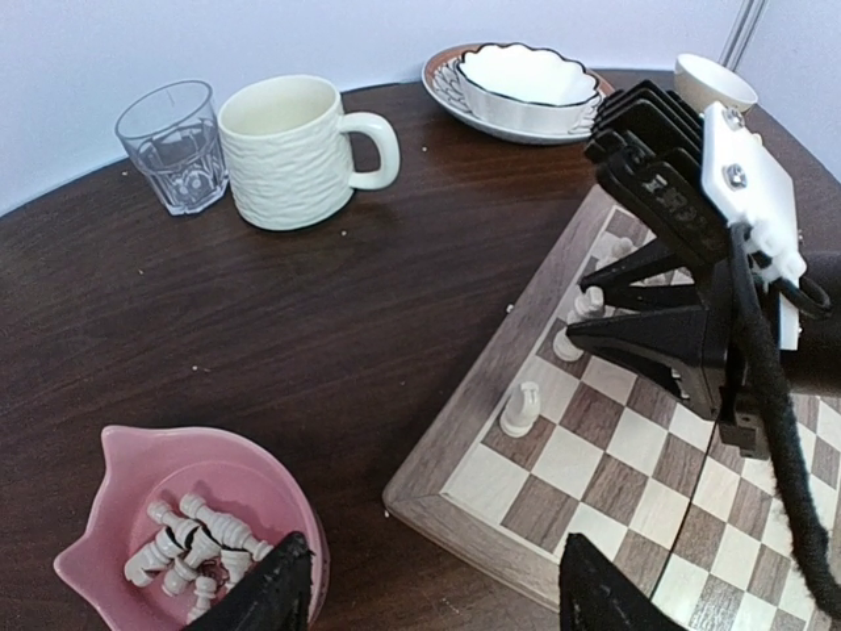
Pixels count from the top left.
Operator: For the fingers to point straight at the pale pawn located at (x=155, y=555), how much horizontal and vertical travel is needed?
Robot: 14.2cm to the left, 8.9cm down.
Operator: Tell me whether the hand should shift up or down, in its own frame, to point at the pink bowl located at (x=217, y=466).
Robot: Down.
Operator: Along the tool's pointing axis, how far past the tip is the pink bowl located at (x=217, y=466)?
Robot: 10.0cm.
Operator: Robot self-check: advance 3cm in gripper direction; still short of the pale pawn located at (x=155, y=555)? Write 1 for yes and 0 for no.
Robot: 1
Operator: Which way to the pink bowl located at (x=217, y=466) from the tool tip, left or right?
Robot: Left.
